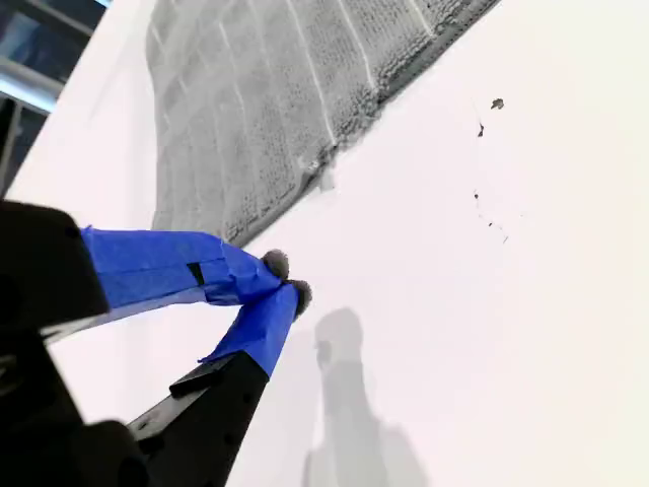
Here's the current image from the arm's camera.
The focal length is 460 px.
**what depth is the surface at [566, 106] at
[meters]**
Around 0.115 meters.

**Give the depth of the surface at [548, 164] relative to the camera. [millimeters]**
Around 114 millimeters.

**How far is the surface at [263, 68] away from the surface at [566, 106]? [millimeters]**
Around 165 millimeters.

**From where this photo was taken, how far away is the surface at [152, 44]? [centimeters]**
Around 41.3 centimeters.

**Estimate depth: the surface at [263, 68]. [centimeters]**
Around 23.9 centimeters.

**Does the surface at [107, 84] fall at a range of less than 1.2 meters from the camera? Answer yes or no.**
Yes.

